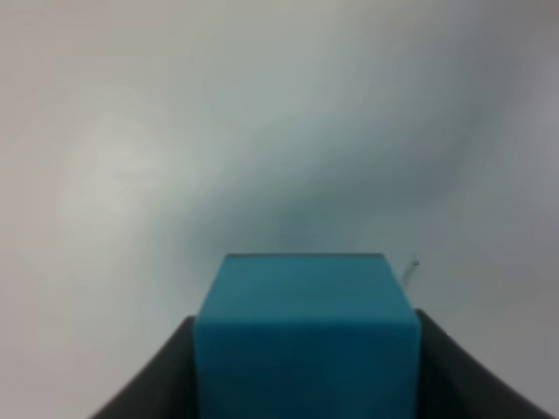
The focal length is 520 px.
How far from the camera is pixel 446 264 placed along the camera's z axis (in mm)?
164

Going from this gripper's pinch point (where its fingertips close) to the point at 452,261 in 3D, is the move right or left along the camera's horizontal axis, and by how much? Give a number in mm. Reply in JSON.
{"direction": "right", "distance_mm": 49}

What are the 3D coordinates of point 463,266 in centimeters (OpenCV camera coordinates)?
(5.8, 1.7, 16.4)

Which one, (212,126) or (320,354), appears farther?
(212,126)

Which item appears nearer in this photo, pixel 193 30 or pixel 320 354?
pixel 320 354

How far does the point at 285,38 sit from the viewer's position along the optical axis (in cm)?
15.1

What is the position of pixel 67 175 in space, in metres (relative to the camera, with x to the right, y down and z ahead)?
(-0.063, -0.011, 0.160)

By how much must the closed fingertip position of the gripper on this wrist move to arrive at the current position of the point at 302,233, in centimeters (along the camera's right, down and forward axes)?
(0.3, -2.4, 4.3)

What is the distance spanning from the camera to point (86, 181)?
0.526 feet

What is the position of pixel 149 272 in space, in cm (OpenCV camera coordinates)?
(-4.0, 1.9, 16.6)

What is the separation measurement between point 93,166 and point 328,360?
9.5cm

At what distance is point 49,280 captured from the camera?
16.7 centimetres

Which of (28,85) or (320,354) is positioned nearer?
(320,354)

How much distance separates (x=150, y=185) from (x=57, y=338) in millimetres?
59

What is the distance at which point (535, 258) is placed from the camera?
164 mm

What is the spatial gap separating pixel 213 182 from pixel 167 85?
31 mm

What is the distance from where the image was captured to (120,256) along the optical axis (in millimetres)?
165

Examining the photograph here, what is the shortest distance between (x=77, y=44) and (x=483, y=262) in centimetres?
13.7

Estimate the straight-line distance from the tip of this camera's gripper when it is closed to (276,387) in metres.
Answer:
0.015

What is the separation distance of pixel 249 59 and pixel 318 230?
0.055m

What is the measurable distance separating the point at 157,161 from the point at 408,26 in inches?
3.26

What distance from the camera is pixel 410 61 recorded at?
15.3 cm

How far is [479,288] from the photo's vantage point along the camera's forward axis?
0.544 feet

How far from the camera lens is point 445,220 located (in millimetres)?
162
